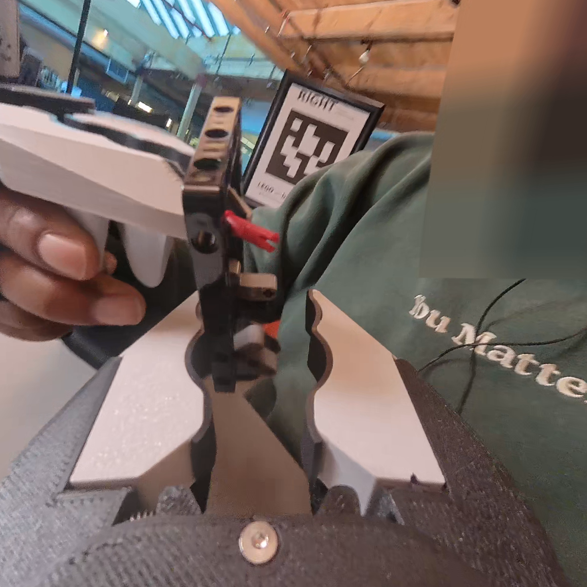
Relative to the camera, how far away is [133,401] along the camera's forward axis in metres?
0.073

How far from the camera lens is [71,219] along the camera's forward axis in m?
0.095

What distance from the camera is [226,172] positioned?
8.1 centimetres

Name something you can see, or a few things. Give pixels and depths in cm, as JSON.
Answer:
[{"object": "black beam assembly", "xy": [214, 171], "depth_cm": 7.7}]

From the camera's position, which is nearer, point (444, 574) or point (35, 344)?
point (444, 574)

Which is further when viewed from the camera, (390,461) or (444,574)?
(390,461)

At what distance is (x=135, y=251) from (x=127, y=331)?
169mm

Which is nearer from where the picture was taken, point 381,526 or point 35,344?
point 381,526

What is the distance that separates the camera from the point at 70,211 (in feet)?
0.313

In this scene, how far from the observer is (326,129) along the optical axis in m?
0.786

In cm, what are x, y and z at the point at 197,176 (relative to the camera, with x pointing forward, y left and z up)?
(7.6, 2.3, 2.7)

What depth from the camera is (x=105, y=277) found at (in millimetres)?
105

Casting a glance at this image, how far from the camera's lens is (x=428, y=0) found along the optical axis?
3.749 metres

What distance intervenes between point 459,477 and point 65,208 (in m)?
0.126

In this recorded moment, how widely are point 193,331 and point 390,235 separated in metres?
0.237

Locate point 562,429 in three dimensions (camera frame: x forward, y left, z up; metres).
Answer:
(0.182, -0.141, -0.074)

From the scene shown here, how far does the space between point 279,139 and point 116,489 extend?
0.858 m

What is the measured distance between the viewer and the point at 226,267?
8.7 centimetres
